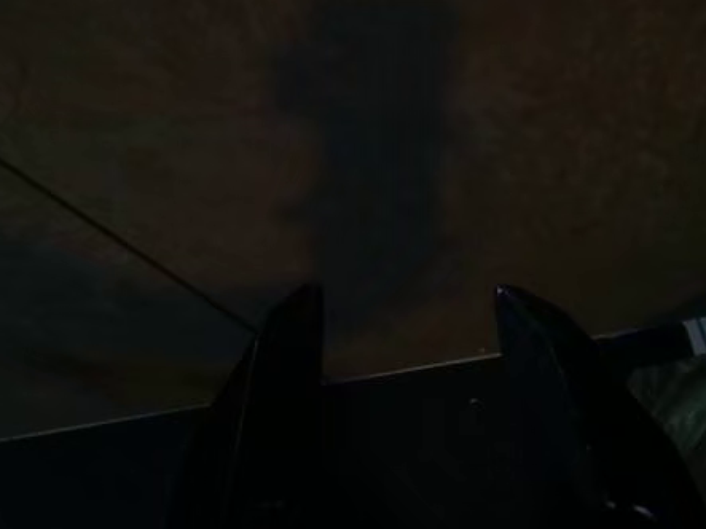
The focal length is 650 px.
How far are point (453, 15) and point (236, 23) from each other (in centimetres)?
6.9

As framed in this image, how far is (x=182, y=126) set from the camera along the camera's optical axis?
0.241m

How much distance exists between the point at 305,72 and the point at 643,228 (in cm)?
26.3

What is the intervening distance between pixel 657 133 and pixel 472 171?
8.5 cm

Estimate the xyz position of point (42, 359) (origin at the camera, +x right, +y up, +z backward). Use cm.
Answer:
(-23.9, -7.2, -50.0)

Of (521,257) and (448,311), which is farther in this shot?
(448,311)

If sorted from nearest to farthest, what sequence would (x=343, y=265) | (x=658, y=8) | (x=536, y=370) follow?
(x=536, y=370), (x=658, y=8), (x=343, y=265)

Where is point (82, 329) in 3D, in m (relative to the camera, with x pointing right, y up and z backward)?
(-0.185, -0.043, -0.443)

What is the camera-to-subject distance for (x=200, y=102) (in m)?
0.229

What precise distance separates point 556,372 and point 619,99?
20.2 cm

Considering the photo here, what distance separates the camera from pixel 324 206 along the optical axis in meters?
0.316

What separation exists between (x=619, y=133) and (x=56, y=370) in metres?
0.464

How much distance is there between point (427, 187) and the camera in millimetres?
309

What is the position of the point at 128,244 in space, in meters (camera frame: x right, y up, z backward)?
(-0.116, 0.011, -0.331)

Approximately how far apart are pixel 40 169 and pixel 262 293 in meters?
0.183

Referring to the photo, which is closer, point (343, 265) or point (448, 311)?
point (343, 265)

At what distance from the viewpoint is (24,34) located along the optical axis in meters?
0.189

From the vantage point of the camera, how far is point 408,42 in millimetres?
210

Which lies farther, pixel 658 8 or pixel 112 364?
pixel 112 364

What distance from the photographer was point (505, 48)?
0.719ft

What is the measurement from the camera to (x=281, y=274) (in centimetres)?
39.4

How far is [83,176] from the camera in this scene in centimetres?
26.6

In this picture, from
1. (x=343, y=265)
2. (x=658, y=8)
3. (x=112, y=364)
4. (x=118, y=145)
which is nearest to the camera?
(x=658, y=8)
